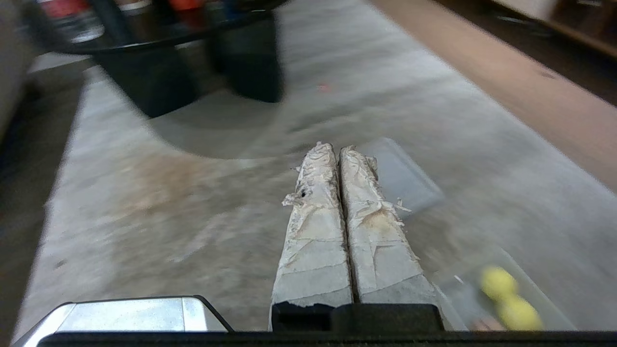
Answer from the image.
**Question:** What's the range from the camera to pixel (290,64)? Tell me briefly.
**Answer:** Its depth is about 1393mm.

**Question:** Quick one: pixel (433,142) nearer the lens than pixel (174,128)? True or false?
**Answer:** true

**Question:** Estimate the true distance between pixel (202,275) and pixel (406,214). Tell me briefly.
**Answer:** Roughly 556mm in a straight line.

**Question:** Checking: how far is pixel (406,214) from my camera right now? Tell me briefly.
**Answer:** Close to 834mm.

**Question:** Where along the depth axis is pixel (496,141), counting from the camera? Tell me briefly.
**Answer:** 975mm or so.

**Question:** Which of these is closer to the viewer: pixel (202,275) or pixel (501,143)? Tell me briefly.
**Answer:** Pixel (202,275) sits closer.

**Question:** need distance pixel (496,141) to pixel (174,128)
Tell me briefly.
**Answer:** Close to 1132mm.

